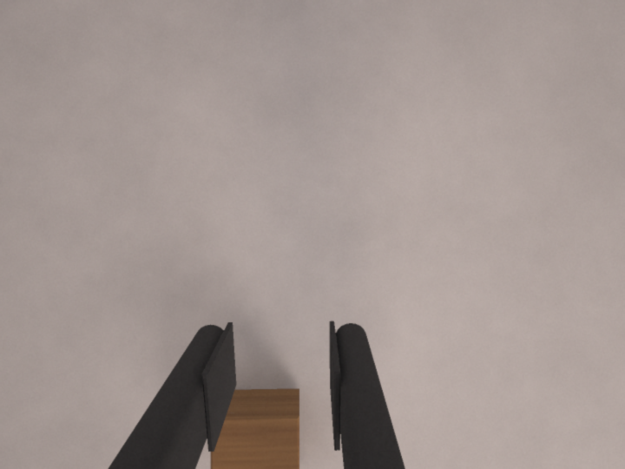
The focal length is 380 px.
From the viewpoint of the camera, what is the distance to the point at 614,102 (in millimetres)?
275

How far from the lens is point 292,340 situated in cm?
25.3

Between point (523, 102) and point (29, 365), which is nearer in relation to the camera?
point (29, 365)

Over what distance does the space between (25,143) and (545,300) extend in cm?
37.2

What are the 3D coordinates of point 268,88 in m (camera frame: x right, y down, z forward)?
(-0.031, -0.103, 0.266)

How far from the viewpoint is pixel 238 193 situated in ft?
0.85

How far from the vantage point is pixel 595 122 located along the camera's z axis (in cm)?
27.3

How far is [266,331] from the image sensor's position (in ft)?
0.83

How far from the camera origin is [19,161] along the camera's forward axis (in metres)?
0.26

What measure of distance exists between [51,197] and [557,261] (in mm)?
349

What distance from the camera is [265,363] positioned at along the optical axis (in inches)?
9.87

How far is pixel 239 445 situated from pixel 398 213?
17.2 cm

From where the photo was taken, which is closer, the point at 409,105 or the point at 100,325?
the point at 100,325

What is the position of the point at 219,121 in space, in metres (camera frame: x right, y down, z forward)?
(-0.065, -0.079, 0.263)

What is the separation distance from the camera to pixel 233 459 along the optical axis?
0.20 meters

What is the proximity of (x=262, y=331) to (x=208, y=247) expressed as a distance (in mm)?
67
